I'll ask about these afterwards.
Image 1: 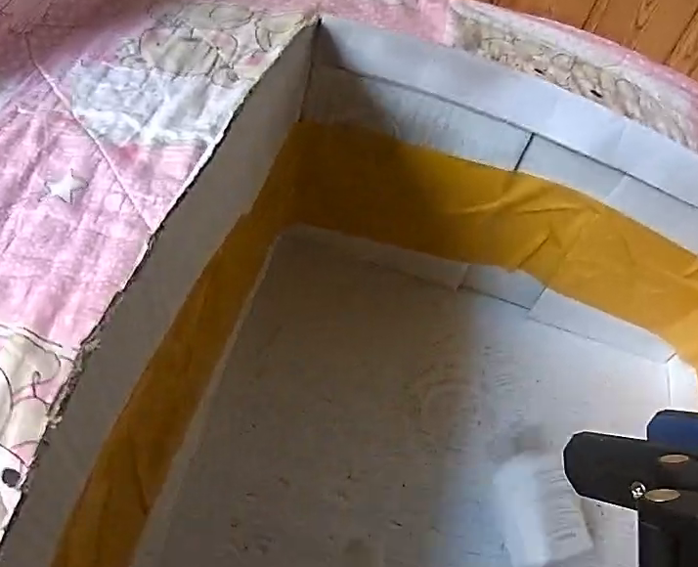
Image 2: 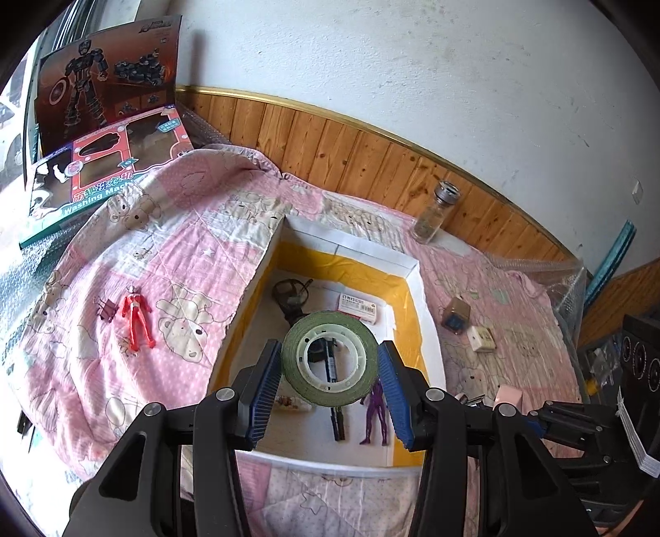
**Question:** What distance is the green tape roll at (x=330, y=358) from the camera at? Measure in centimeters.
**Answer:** 32.8 cm.

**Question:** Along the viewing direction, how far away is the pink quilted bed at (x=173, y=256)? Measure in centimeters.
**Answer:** 38.6 cm.

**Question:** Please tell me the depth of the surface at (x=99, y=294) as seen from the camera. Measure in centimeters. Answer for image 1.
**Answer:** 26.3 cm.

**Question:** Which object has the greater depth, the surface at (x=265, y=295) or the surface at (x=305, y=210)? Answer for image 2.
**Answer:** The surface at (x=305, y=210).

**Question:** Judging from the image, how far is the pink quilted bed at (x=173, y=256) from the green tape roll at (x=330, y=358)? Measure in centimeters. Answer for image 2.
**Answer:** 31.9 cm.

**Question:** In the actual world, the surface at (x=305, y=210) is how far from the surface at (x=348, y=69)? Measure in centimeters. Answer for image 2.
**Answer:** 40.4 cm.

